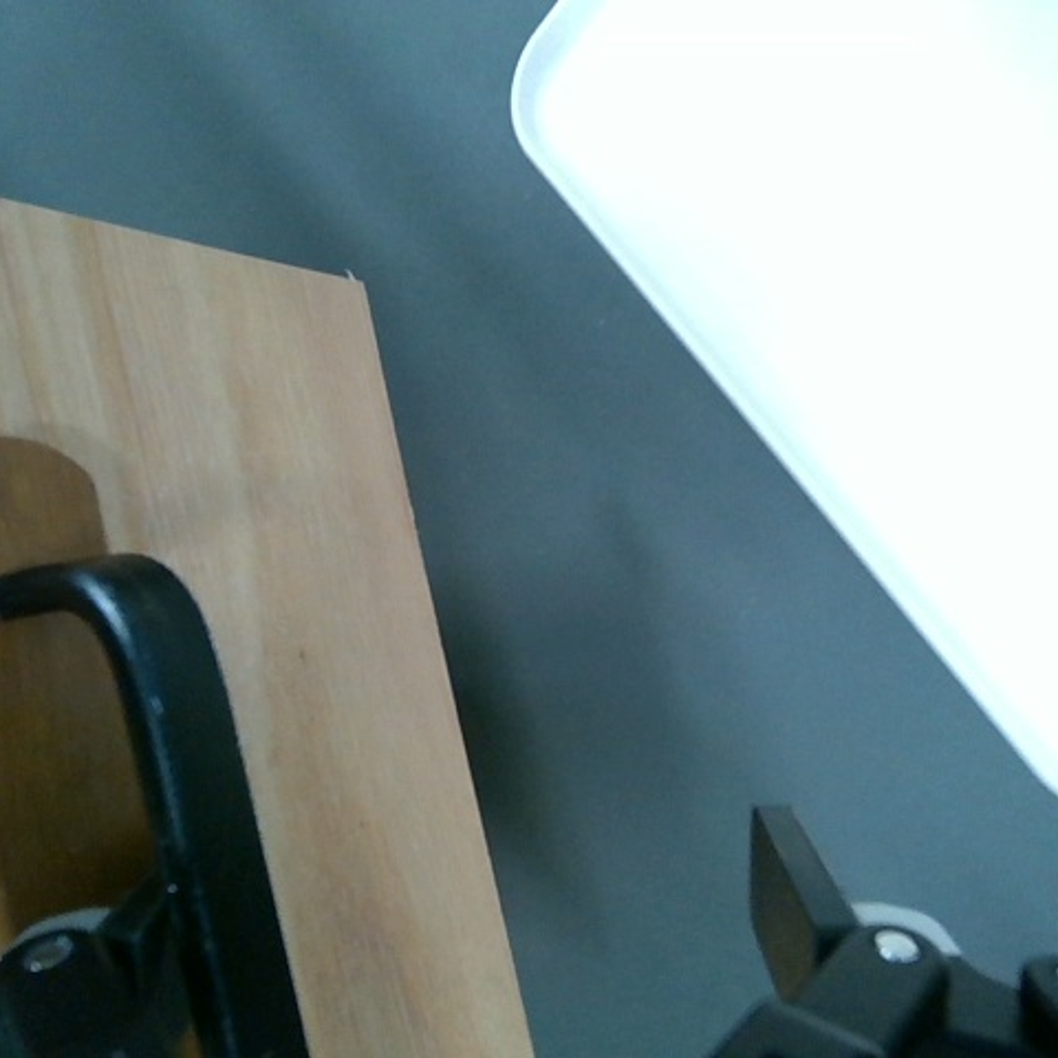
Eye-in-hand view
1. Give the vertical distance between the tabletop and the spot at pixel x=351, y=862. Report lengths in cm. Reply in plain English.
Its height is 21.0 centimeters.
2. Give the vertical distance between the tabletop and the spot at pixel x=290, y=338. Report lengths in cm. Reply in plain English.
Its height is 18.2 centimeters.
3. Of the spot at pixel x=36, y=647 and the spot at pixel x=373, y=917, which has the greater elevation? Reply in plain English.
It's the spot at pixel x=36, y=647.
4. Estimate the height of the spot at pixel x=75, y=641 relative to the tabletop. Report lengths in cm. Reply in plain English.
It's 25.6 centimeters up.
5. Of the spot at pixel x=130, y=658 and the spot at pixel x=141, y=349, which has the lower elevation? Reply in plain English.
The spot at pixel x=141, y=349 is lower.
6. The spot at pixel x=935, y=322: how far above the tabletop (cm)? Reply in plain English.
Its height is 0.0 centimeters.
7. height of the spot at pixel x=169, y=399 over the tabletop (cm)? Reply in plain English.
Its height is 22.1 centimeters.
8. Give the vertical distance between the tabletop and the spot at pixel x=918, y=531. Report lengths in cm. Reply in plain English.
Its height is 0.0 centimeters.
